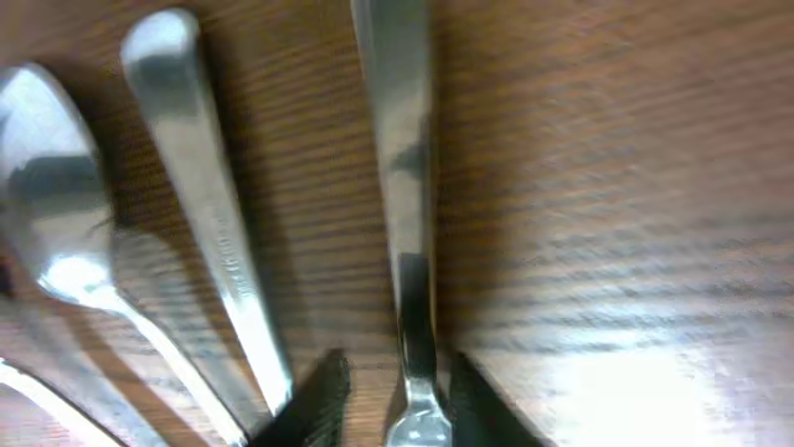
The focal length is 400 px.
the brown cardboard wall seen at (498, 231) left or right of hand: Brown cardboard wall not found.
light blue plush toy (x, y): Not in view.
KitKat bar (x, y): Not in view.
